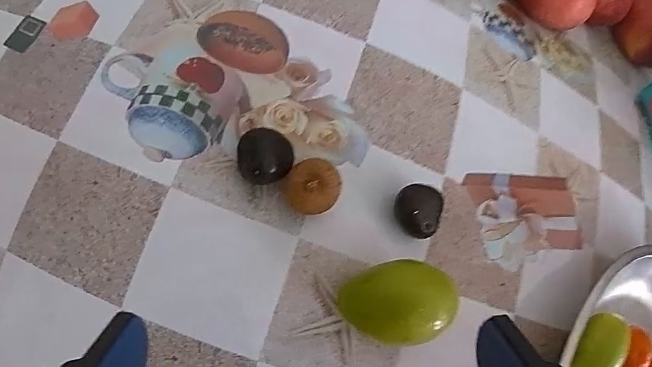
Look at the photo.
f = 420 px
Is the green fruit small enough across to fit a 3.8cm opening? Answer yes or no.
No

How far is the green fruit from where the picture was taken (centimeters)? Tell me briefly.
Estimated at 17.0cm.

